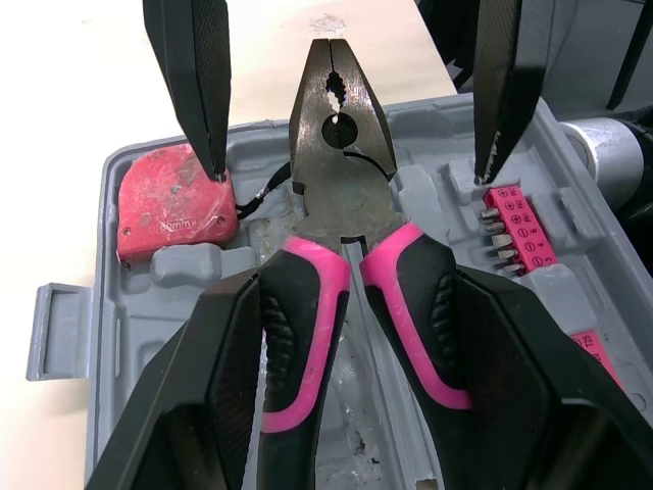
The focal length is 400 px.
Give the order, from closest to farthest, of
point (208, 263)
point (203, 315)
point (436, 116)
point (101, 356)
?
point (203, 315) → point (101, 356) → point (208, 263) → point (436, 116)

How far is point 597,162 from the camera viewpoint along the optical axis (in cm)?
22.8

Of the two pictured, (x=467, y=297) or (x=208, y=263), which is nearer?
(x=467, y=297)

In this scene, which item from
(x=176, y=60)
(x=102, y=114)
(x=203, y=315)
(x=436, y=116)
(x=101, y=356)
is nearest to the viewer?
(x=203, y=315)

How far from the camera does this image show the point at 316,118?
4.41 inches

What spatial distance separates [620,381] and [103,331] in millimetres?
219

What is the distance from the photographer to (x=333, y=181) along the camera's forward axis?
10.6 cm

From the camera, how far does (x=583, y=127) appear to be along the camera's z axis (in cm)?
24.4

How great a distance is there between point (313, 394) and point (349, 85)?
8.4 cm

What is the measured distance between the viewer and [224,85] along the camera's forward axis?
0.118m

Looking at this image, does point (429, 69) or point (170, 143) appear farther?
point (429, 69)

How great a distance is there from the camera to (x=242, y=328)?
7.7 cm

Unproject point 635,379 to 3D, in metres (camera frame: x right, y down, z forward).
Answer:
(0.129, 0.055, 0.166)

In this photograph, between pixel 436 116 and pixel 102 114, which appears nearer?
pixel 436 116

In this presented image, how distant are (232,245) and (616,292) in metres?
0.184

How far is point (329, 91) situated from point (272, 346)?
75mm

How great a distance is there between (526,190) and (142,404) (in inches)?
8.09

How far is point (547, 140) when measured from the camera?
217 mm

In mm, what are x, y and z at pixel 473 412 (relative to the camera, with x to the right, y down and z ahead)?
(29, 33, 78)

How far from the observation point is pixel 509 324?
67 millimetres

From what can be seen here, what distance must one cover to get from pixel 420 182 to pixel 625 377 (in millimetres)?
124

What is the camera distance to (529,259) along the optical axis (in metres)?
0.183

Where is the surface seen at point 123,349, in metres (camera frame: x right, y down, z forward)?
(-0.090, 0.045, 0.176)
